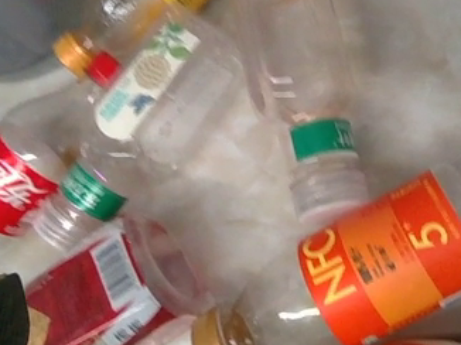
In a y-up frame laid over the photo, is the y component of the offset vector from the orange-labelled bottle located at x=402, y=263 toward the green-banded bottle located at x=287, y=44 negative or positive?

positive

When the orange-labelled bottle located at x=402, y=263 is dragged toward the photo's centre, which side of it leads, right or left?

left

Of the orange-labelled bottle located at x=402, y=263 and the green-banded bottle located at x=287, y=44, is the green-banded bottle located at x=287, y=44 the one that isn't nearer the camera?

yes

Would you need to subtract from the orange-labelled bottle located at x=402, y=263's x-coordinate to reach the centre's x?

yes

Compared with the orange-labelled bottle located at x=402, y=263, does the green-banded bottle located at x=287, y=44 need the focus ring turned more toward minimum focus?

no

